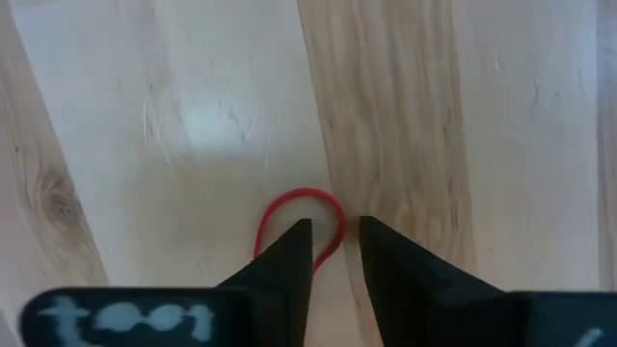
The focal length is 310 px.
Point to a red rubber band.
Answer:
[341, 224]

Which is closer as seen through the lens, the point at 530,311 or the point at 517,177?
the point at 530,311

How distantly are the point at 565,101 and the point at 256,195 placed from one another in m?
0.102

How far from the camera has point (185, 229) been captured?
0.340 feet

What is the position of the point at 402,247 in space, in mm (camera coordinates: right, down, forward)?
(24, 18, 80)

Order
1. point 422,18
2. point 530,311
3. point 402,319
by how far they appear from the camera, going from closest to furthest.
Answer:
point 530,311, point 402,319, point 422,18

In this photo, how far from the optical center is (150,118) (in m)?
0.097

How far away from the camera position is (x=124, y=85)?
9.5cm

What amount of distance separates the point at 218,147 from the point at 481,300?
0.081 metres

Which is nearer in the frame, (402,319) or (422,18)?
(402,319)

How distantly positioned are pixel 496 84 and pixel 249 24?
3.04 inches

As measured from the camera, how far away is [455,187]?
102 mm

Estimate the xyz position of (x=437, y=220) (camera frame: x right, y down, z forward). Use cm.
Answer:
(4.2, 1.4, 10.4)

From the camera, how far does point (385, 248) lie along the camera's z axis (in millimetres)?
81

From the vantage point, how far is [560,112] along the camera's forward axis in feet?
0.320

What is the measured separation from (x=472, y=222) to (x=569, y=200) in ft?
0.107

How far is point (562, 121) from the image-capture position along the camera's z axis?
0.098 metres

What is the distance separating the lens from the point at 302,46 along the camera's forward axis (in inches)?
3.67
